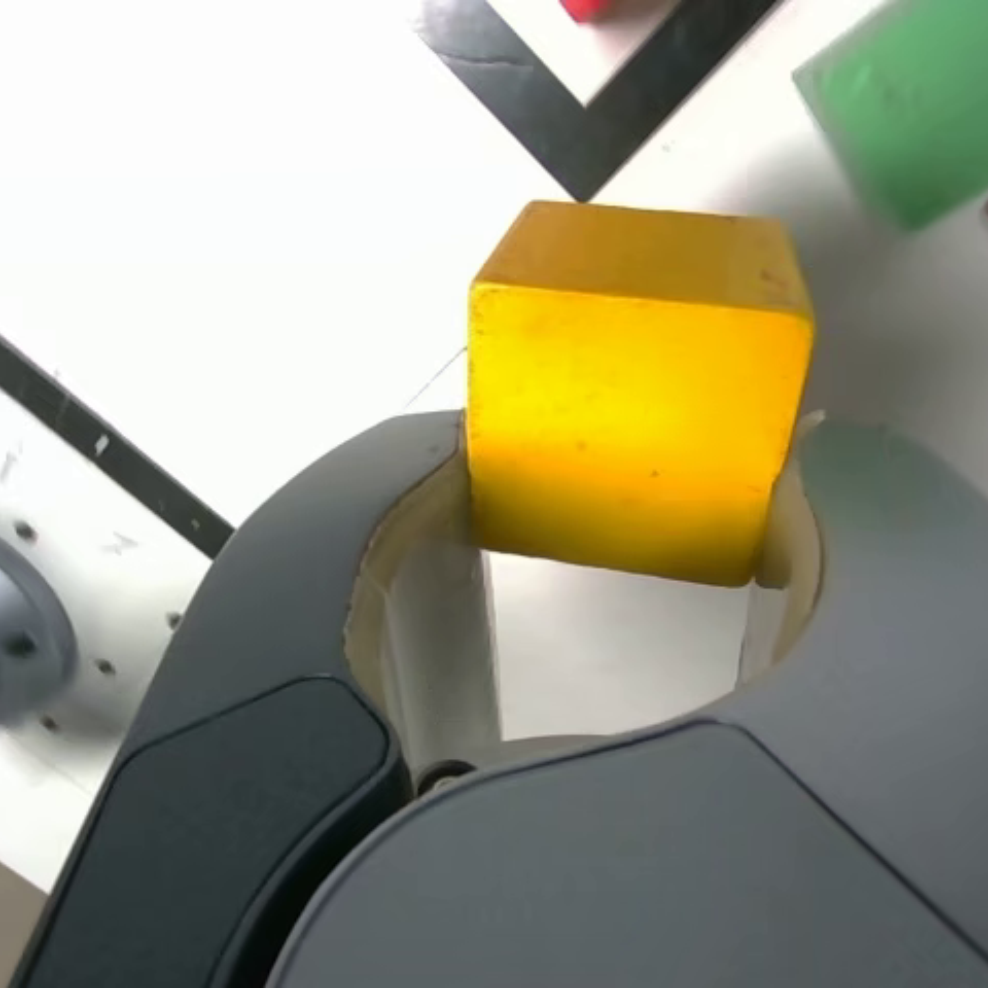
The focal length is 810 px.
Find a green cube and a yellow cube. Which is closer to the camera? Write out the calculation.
Green cube: at (949, 97), depth ≈ 15.9 cm
Yellow cube: at (634, 394), depth ≈ 9.5 cm
Compare the depths: 9.5 < 15.9
Closer: yellow cube
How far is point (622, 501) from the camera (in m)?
0.10
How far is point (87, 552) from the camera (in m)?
0.32
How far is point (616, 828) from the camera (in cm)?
5.7
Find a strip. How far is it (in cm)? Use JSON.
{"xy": [58, 414], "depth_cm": 29.1}
